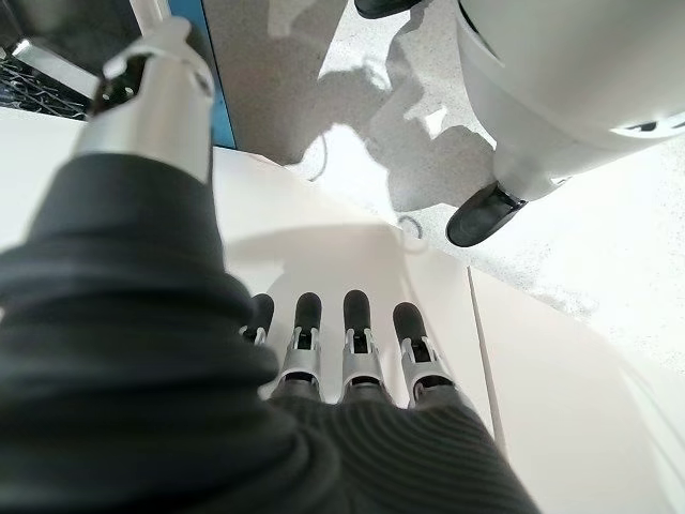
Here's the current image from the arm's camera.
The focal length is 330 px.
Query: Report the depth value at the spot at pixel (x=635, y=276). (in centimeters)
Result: approx. 53.0 centimeters
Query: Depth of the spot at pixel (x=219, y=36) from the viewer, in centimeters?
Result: approx. 66.2 centimeters
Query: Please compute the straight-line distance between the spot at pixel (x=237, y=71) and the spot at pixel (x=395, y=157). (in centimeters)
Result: approx. 35.4 centimeters
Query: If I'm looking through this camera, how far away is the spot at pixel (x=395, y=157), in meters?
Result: approx. 0.570 meters
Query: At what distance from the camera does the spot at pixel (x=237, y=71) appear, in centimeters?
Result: approx. 65.9 centimeters
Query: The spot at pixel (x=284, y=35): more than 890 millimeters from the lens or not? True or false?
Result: false
